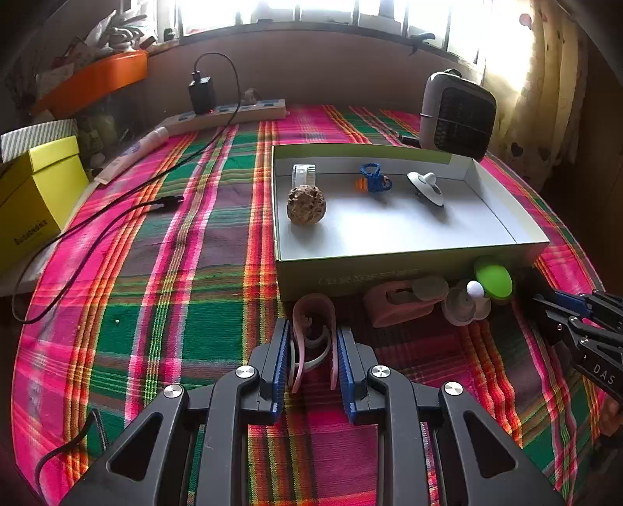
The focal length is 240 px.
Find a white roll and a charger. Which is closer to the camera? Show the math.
White roll: at (303, 173), depth ≈ 18.6 cm
Charger: at (202, 96), depth ≈ 31.9 cm
Compare the depths: 18.6 < 31.9
Closer to the camera: white roll
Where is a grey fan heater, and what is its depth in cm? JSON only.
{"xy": [458, 116], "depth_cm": 23.5}
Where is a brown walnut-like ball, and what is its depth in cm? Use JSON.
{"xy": [306, 204], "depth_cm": 16.2}
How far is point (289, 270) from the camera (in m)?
0.117
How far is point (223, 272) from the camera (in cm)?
15.2
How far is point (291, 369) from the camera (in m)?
0.102
